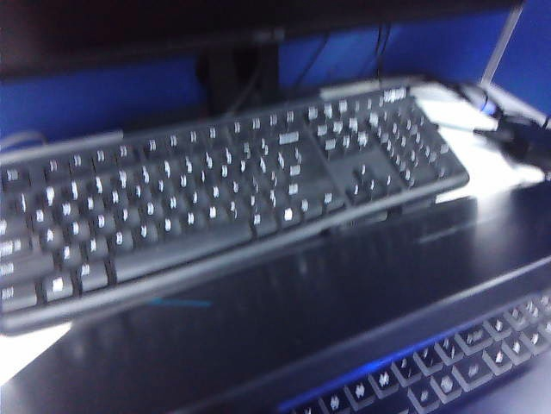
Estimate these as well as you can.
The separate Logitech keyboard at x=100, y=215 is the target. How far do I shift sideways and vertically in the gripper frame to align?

left by 14.0 centimeters; down by 7.9 centimeters

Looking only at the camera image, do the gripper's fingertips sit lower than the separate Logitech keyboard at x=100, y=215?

yes

